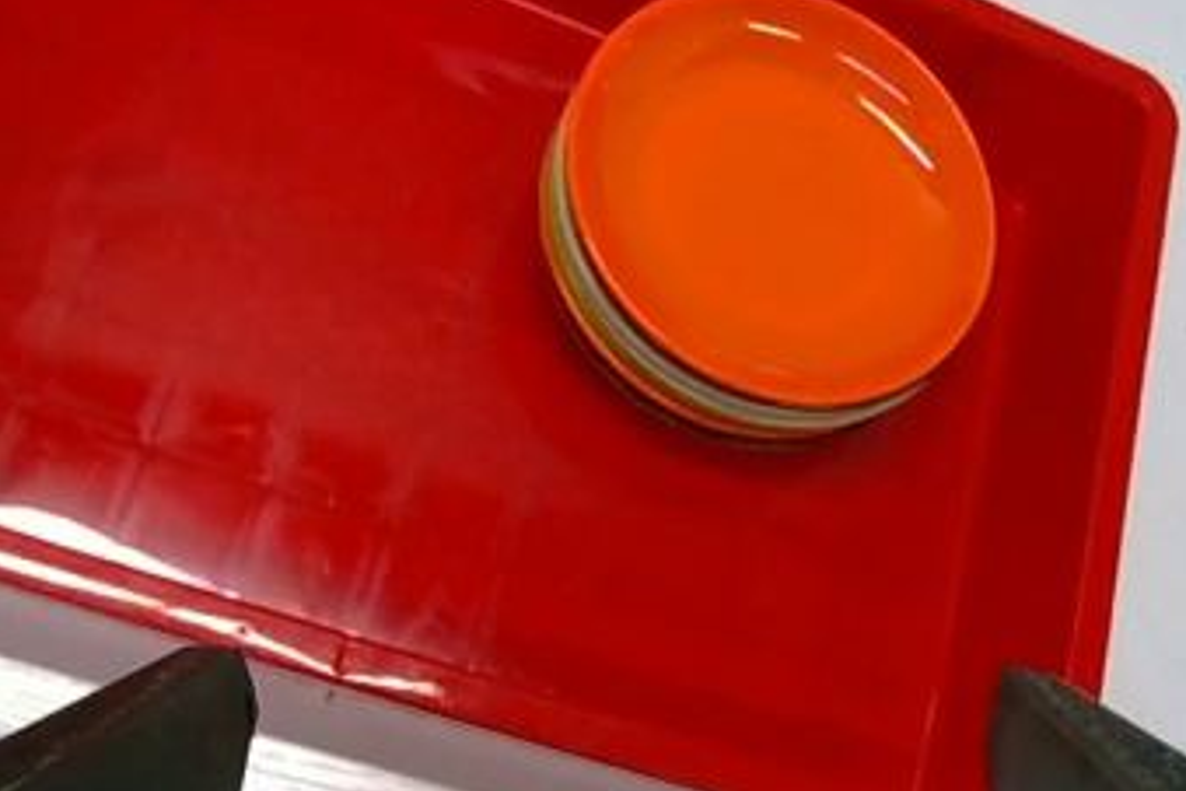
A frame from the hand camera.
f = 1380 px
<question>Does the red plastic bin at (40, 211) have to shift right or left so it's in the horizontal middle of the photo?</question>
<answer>Right.</answer>
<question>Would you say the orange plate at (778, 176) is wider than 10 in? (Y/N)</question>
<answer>N.</answer>
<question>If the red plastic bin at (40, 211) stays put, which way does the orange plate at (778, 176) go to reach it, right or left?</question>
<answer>Left.</answer>
